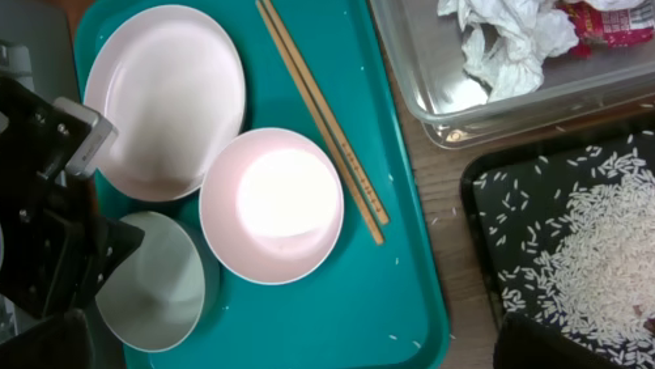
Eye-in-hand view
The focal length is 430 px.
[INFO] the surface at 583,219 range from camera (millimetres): 308
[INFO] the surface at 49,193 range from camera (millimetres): 250
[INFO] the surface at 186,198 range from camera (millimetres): 397
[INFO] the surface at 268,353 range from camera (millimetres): 371
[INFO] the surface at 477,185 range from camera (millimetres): 327
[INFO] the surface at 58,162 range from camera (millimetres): 246
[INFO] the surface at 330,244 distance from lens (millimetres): 330
